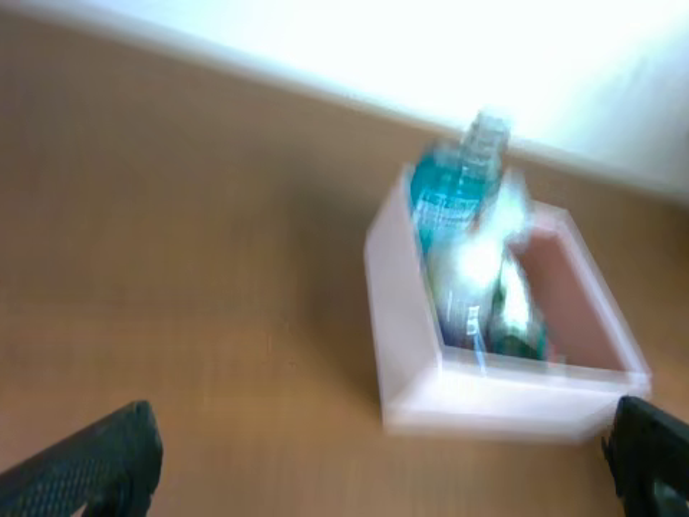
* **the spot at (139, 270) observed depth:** 0.368 m.
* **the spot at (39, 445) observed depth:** 0.273 m.
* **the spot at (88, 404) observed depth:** 0.295 m.
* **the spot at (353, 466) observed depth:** 0.321 m.
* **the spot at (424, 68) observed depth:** 0.663 m.
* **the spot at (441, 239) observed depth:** 0.415 m.
